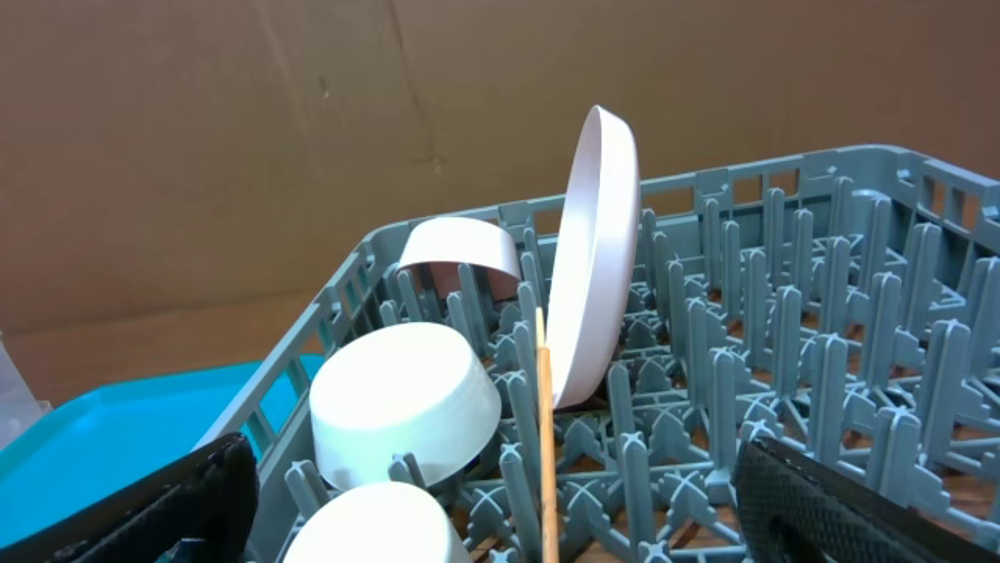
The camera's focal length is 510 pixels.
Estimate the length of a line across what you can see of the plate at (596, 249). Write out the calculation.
True size ≈ 15.3 cm
Edge pixels: (570, 404), (617, 117)
Size in pixels = √((617 − 570)² + (404 − 117)²) = 291 px
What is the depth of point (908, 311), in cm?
34.7
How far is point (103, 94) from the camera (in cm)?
60.2
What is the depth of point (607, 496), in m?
0.28
